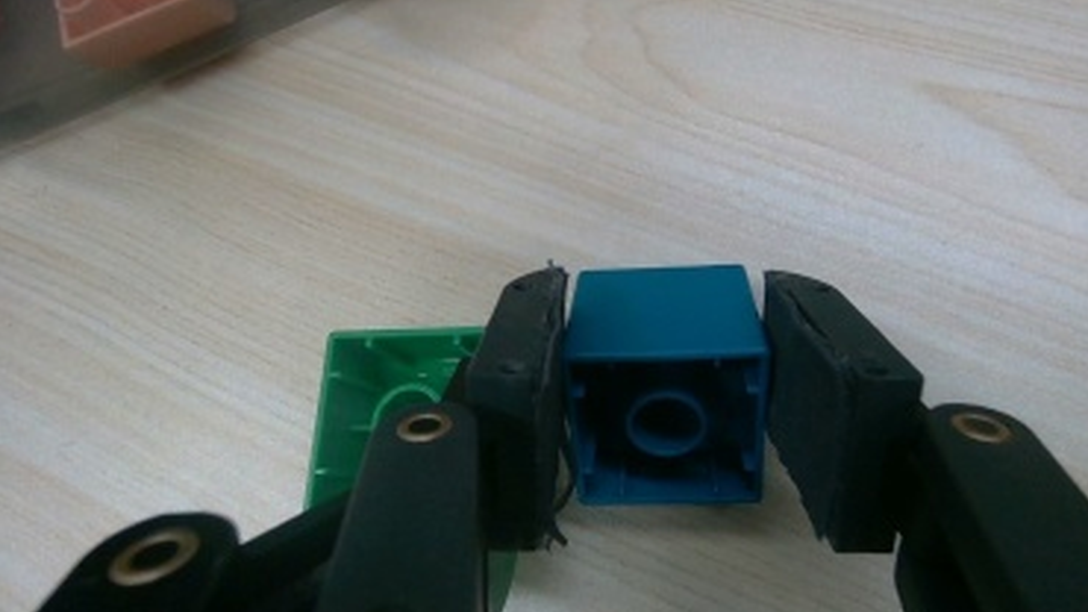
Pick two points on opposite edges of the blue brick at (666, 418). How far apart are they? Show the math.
Real size ≈ 3.6 cm
Edges: (666, 269), (666, 501)
Size in the image = 501 − 269 = 232 px
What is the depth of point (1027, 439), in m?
0.07
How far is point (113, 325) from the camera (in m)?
0.15
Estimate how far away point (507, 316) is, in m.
0.09
